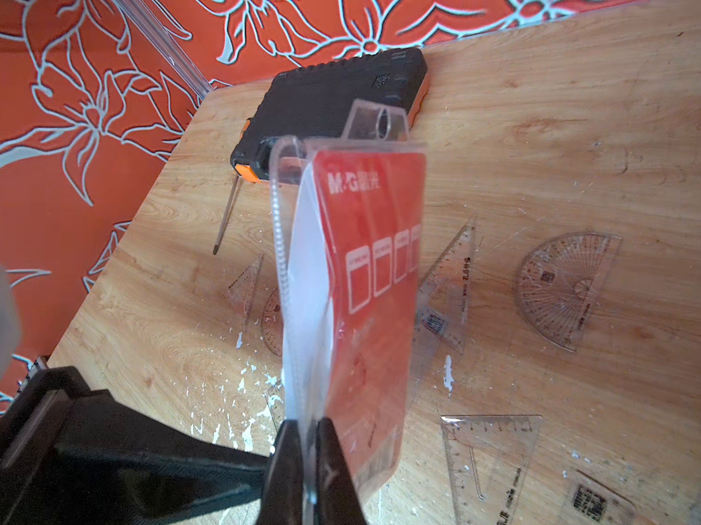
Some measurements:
the protractor @ (566, 289) measured length (centimeters): 9
farther target (the black case @ (337, 93), the screwdriver @ (225, 220)): screwdriver
